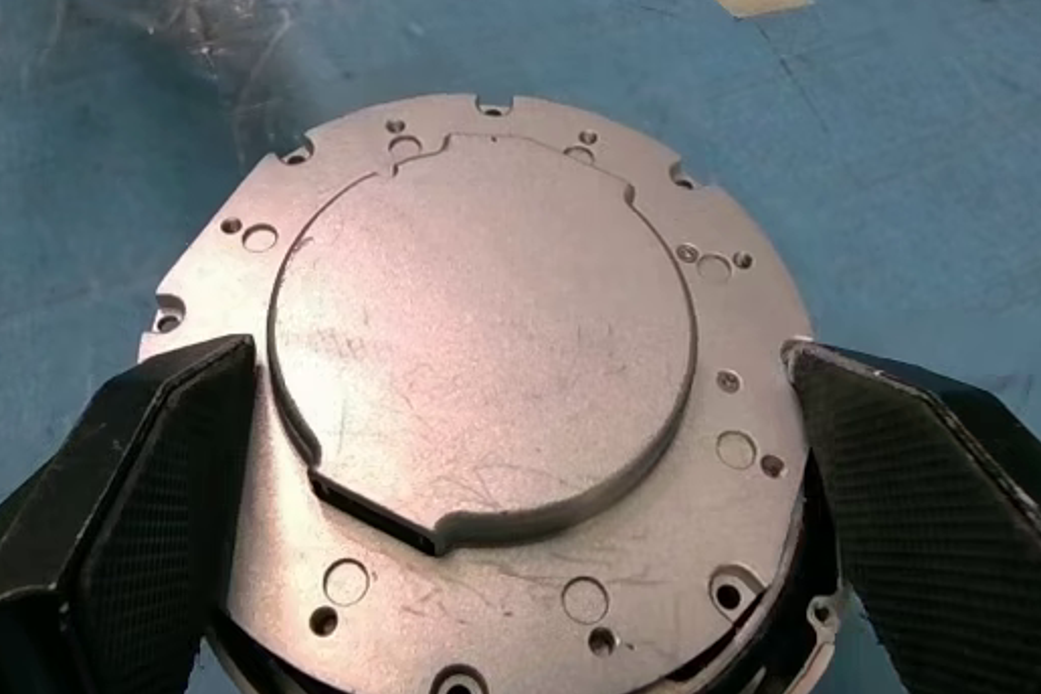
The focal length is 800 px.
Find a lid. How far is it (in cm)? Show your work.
Position in the image: (484, 336)
Edges: (258, 402), (799, 418)
Size in pixels = sqrt((799 - 258)**2 + (418 - 402)**2) = 541 px
Physical size ~ 6.4 cm
Depth = focal length * physical size / size in pixels = 800 * 6.4 / 541 = 9.5 cm
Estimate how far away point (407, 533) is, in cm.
8.2
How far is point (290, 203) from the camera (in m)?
0.11
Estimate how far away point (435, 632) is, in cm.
7.8
